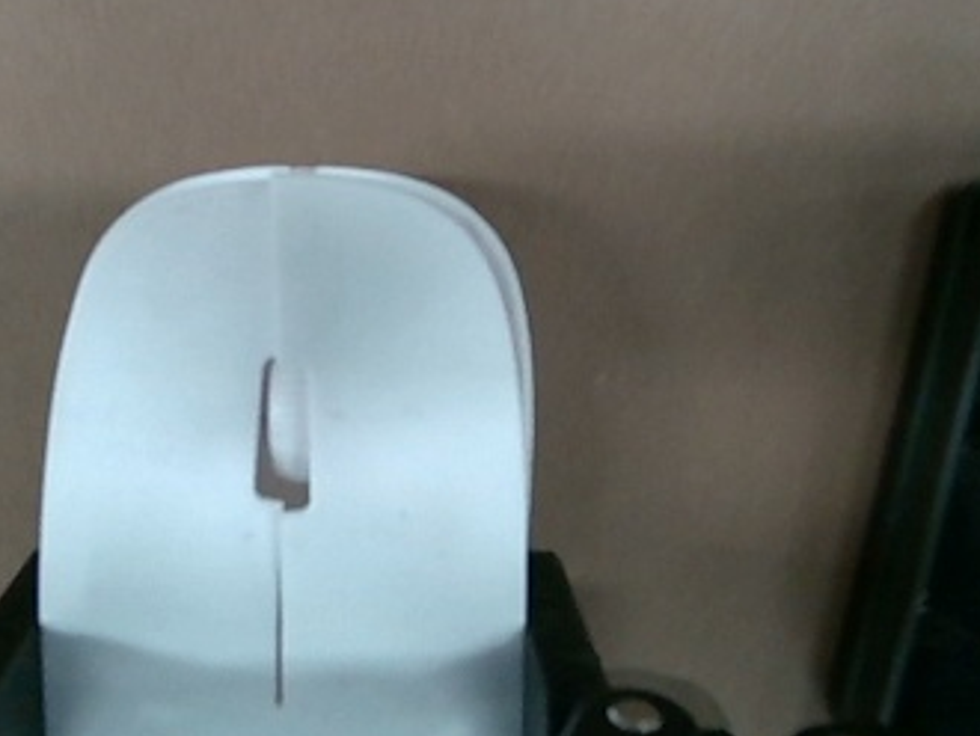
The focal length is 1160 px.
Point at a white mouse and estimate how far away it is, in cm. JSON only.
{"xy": [286, 503], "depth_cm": 13.1}
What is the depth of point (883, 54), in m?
0.153
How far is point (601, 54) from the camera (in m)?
0.153
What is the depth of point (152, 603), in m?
0.132
